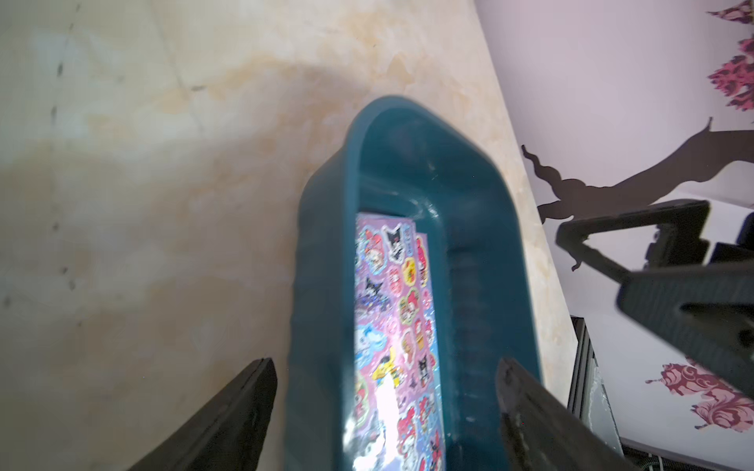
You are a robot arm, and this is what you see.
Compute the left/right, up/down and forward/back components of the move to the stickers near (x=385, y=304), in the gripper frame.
right: 0.2 in, then down: 1.1 in, then forward: 2.5 in
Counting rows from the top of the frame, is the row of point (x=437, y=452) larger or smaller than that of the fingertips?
larger
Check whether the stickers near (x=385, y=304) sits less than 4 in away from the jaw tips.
yes
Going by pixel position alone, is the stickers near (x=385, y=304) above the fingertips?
yes
